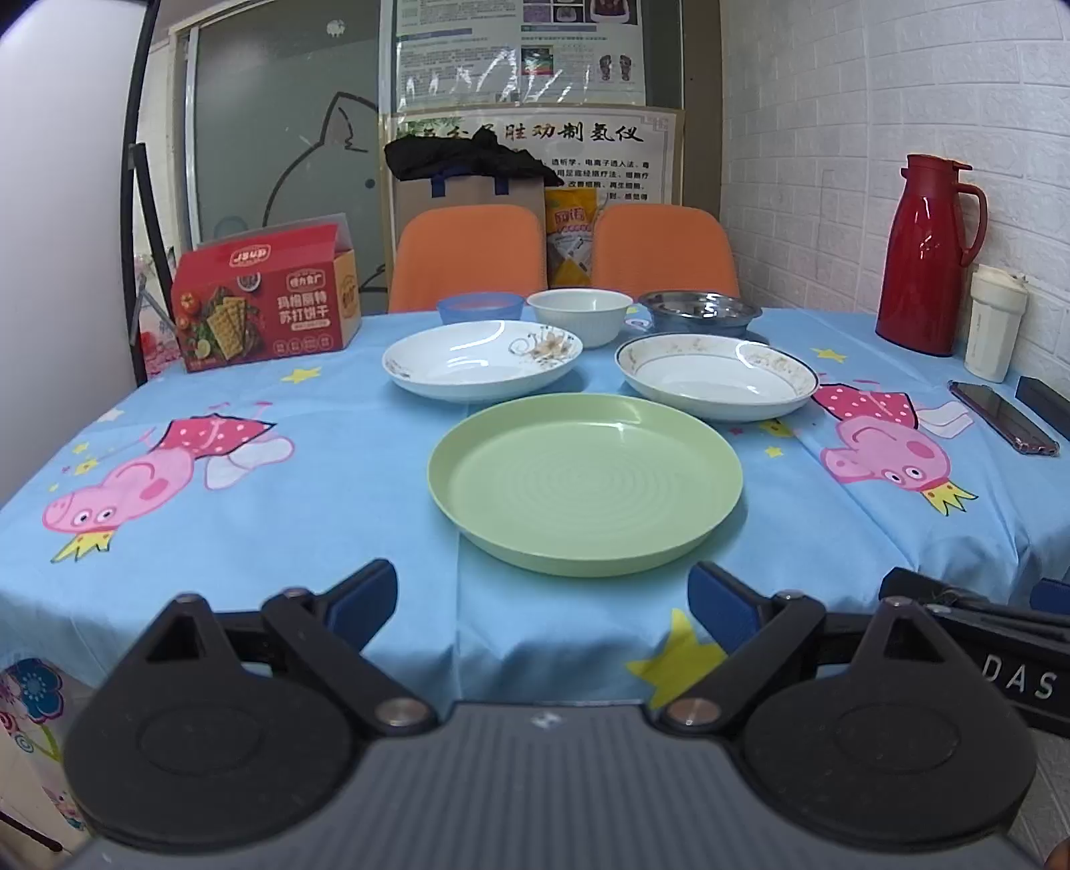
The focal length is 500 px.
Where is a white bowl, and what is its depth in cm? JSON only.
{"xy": [580, 315], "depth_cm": 48.3}
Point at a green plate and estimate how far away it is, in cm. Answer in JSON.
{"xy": [586, 482], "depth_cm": 29.2}
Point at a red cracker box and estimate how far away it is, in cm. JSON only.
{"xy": [265, 305], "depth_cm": 49.4}
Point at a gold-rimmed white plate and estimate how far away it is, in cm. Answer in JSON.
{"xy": [716, 375], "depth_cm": 44.0}
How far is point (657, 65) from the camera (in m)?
1.209
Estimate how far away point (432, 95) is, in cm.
123.2
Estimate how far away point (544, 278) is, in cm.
104.7
